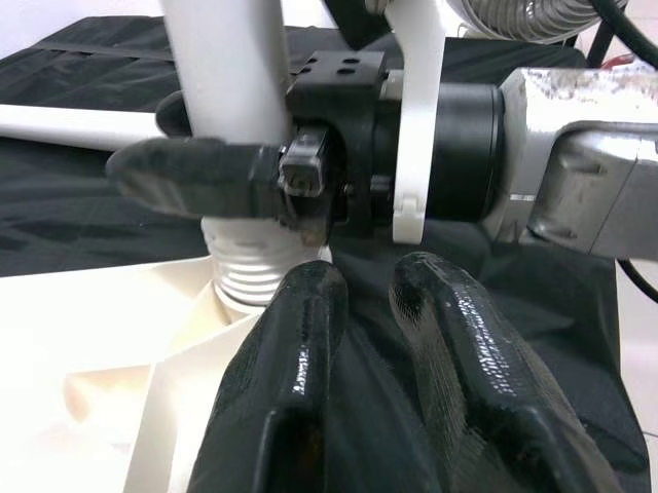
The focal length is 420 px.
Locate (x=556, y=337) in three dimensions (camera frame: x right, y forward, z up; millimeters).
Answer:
(113, 213, -47)

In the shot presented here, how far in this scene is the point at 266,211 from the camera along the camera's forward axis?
12.9 centimetres

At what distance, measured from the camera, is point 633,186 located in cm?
10.8

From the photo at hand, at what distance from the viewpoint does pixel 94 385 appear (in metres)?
0.205

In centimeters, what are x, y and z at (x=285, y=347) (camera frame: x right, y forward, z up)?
(-0.7, 6.5, -1.6)

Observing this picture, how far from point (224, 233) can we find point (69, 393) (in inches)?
4.82

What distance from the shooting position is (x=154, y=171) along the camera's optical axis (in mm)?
134

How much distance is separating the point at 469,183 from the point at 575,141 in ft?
0.097

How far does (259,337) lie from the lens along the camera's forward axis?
0.229 feet

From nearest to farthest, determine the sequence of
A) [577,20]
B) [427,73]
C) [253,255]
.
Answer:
[427,73]
[253,255]
[577,20]

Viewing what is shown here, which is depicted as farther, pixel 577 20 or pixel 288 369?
pixel 577 20

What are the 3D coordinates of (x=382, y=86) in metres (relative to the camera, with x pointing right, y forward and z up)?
(0.015, 0.130, 0.049)

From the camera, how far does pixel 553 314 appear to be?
0.727 ft

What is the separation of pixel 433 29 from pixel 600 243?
0.256ft

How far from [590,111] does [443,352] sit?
8.2 cm

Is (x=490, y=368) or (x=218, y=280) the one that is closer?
(x=490, y=368)

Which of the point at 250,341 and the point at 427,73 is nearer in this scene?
the point at 250,341

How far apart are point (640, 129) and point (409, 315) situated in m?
0.076

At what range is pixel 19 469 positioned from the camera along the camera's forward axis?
18.8 cm

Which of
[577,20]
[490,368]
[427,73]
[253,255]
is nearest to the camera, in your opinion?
[490,368]

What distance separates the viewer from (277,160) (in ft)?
0.399

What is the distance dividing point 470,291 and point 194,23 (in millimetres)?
112

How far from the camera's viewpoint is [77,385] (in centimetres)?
20.5
